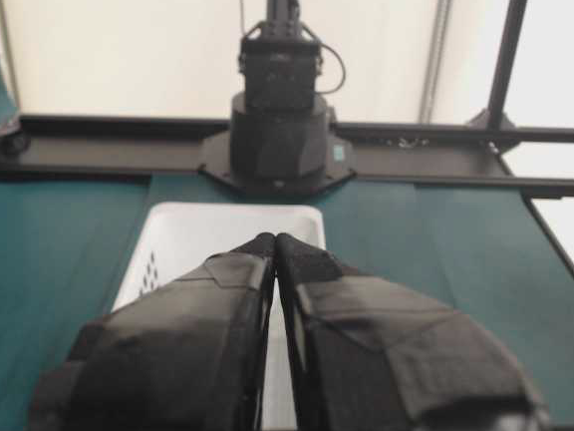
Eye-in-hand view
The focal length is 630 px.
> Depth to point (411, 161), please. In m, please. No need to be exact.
0.94
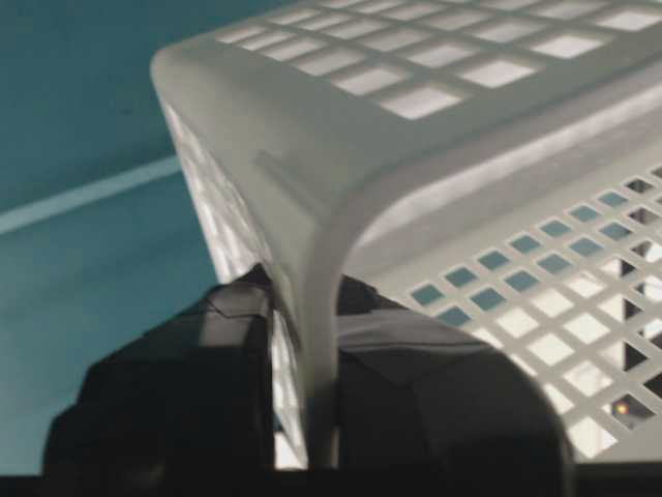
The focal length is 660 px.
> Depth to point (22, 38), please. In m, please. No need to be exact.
0.45
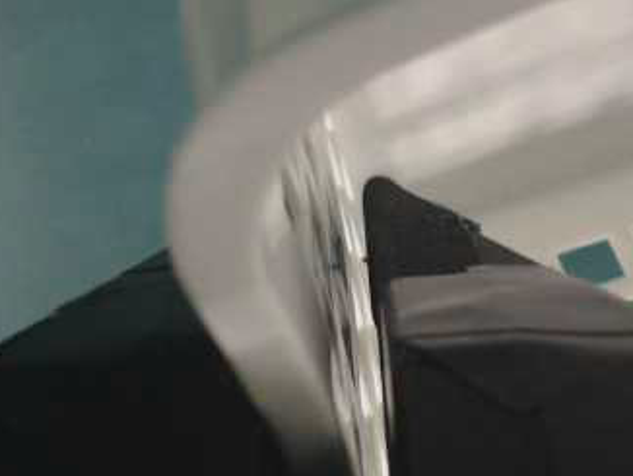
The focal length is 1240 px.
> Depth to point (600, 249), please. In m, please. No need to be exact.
0.24
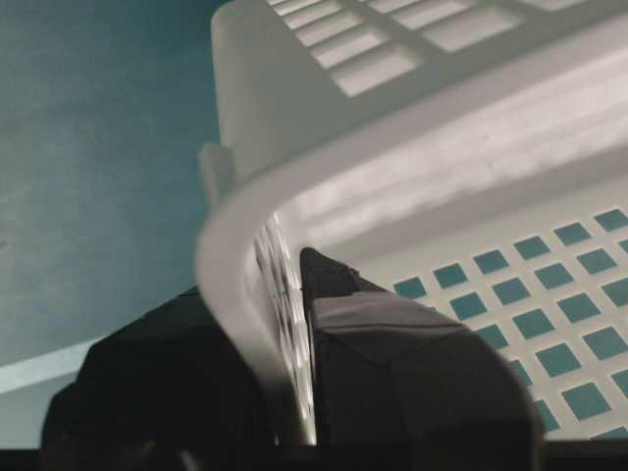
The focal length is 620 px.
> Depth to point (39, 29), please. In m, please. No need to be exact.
0.20
